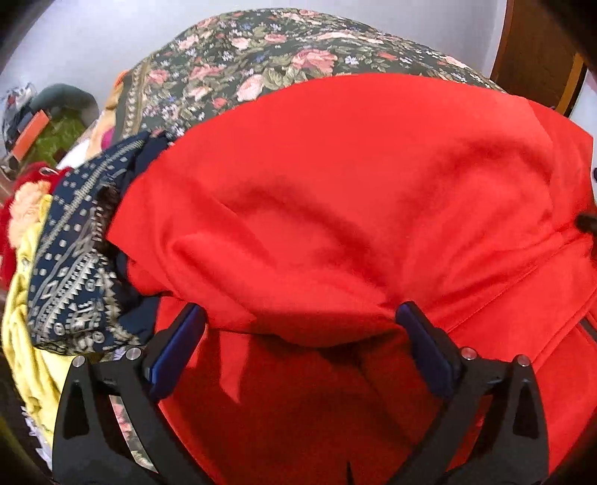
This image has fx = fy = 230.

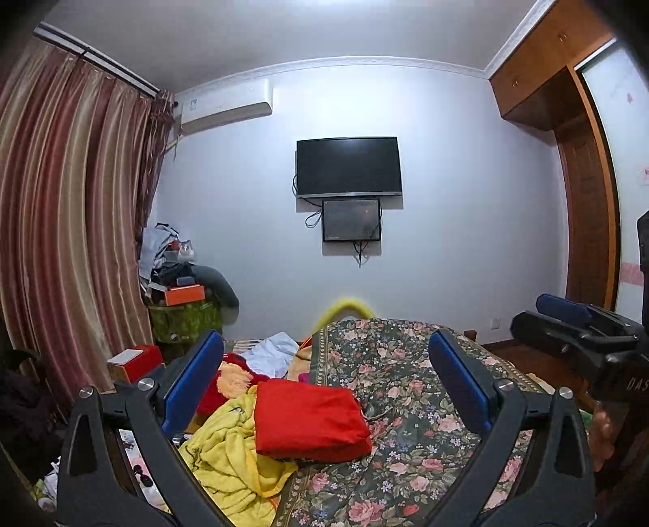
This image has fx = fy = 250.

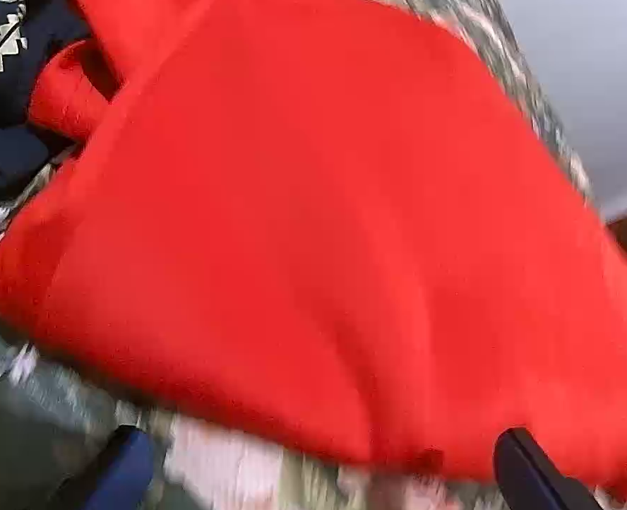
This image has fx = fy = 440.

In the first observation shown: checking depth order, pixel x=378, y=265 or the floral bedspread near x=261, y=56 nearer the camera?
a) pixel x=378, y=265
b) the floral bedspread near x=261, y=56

a

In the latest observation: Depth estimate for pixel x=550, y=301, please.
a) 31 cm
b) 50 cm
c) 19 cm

c

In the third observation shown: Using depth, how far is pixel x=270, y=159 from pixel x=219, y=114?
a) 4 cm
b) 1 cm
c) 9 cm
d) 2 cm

d

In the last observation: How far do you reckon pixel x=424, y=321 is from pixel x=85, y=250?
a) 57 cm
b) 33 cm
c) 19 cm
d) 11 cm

d

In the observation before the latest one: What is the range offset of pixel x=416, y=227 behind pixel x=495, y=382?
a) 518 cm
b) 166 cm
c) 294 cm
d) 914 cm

b

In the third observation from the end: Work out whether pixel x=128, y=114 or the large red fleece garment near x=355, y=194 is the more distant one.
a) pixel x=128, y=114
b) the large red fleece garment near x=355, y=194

a

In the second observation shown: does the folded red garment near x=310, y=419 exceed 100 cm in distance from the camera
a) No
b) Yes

a

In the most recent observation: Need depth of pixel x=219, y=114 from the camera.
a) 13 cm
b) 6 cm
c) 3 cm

a

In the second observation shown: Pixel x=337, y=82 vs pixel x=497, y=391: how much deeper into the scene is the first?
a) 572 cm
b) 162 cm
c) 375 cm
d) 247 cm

b

